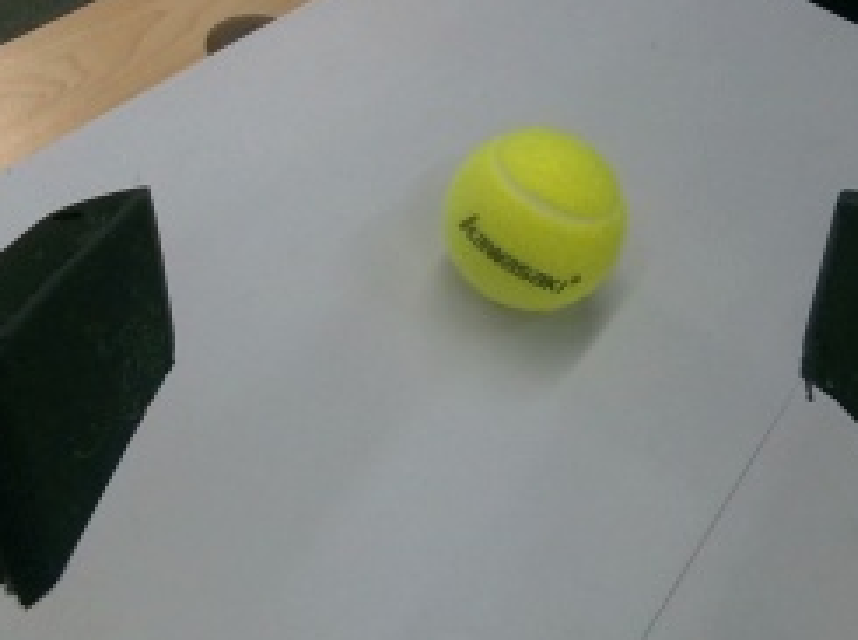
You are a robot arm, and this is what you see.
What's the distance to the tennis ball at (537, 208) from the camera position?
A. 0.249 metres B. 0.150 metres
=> A. 0.249 metres
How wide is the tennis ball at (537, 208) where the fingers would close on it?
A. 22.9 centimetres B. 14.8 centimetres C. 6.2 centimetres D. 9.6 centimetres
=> C. 6.2 centimetres
